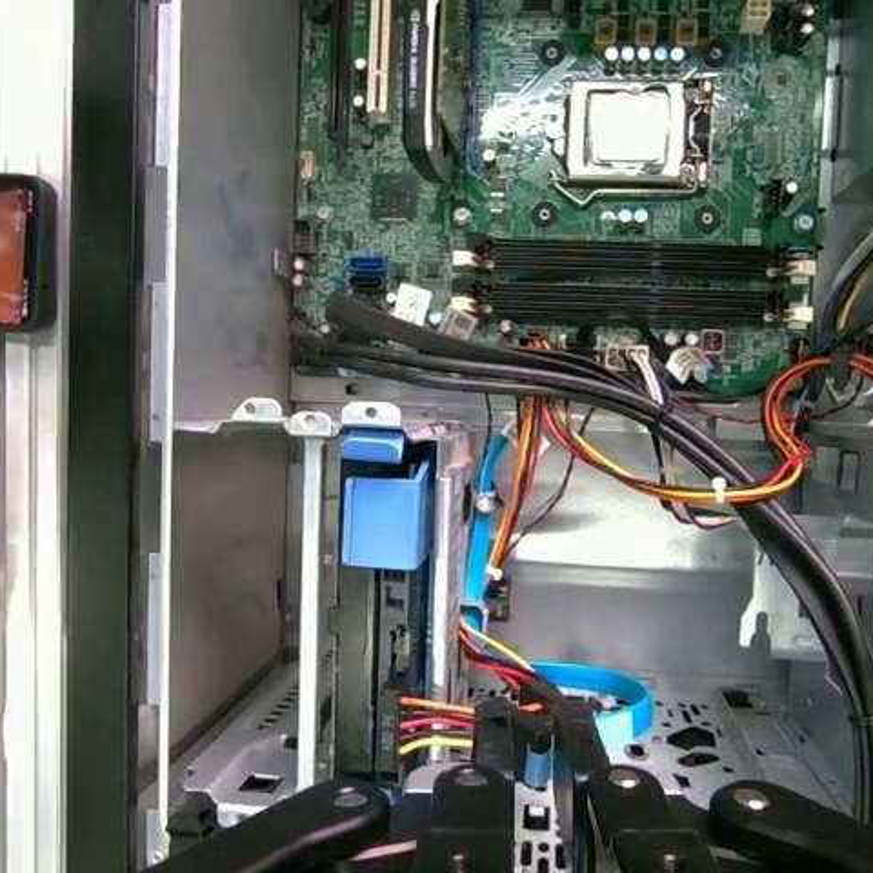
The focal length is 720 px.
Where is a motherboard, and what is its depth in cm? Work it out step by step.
Position in the image: (584, 177)
Endpoints: (299, 179), (817, 198)
Apparent size = √((817 - 299)² + (198 - 179)²) = 518 px
Physical size ≈ 24.5 cm
Depth = focal length · physical size / apparent size = 720 · 24.5 / 518 = 34.1 cm
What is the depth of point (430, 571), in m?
0.224
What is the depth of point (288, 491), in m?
0.372
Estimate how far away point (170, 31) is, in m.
0.199
